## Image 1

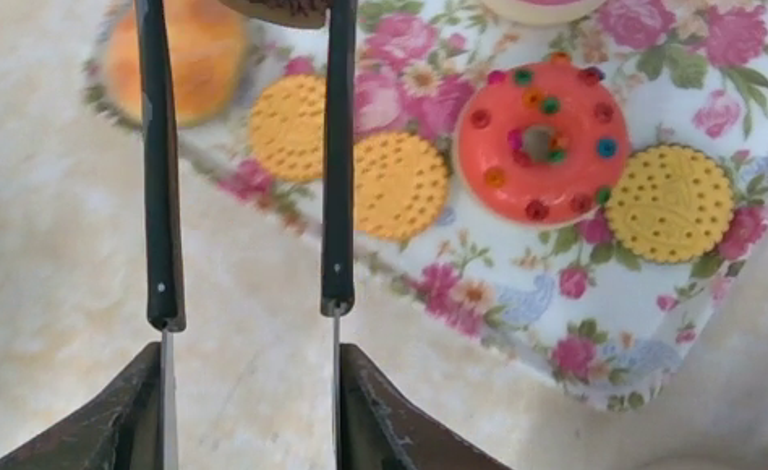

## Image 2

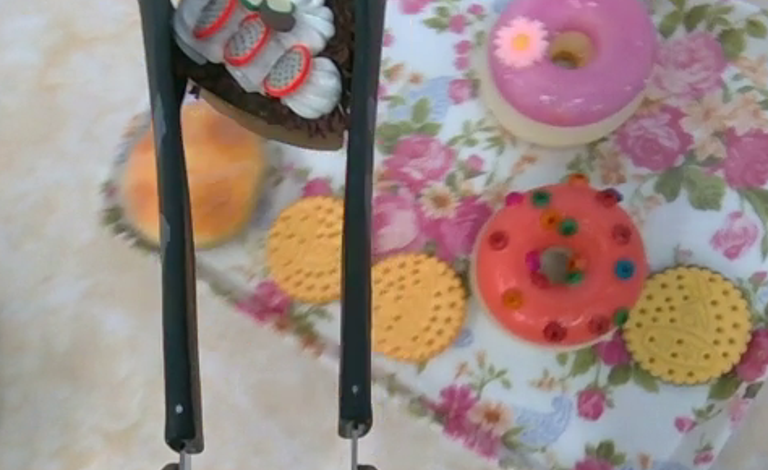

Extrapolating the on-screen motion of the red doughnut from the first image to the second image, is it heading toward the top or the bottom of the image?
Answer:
the bottom
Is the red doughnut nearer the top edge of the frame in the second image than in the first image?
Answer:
no
